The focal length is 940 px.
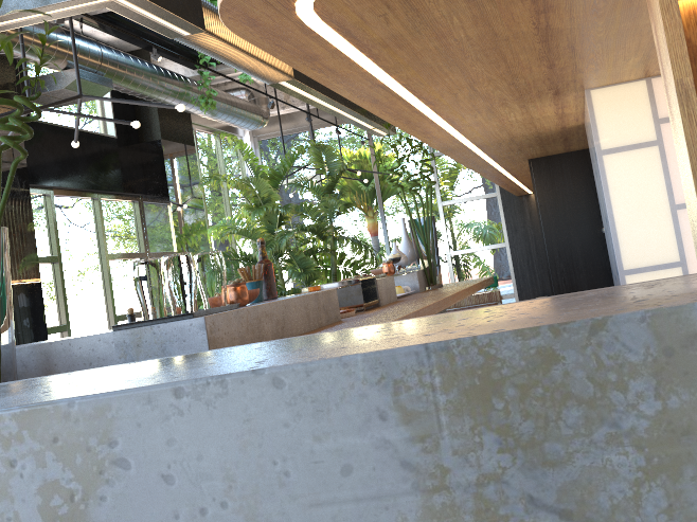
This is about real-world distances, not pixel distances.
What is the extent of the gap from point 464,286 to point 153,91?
5.30 meters

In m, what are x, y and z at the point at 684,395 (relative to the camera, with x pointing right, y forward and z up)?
(0.21, 0.59, -0.09)

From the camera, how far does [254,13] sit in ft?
8.66

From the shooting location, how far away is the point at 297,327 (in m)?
3.80

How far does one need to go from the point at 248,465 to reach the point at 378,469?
0.30 ft

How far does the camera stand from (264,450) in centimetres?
66

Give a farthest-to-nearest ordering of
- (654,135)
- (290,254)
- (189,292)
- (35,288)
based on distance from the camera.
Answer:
(290,254)
(35,288)
(654,135)
(189,292)

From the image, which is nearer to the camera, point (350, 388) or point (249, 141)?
point (350, 388)

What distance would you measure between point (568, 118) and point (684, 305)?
18.6 ft

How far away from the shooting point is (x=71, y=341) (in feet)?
10.0

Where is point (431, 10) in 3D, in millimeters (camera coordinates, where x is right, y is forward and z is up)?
(258, 2878, 785)

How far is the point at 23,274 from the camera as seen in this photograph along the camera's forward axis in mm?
8562

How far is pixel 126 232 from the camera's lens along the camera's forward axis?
451 inches

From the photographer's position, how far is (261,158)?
1585 cm

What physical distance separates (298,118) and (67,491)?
1513 cm

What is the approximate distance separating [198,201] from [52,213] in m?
2.90

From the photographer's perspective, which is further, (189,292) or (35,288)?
(35,288)

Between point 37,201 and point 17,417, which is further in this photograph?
point 37,201

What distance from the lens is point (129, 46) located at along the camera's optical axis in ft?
37.9

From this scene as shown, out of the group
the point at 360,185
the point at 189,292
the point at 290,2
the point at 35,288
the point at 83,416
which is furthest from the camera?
the point at 360,185

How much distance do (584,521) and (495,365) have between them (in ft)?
0.37

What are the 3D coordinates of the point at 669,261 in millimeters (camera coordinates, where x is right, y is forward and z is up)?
(1692, 4866, -2)

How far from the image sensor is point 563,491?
2.02ft
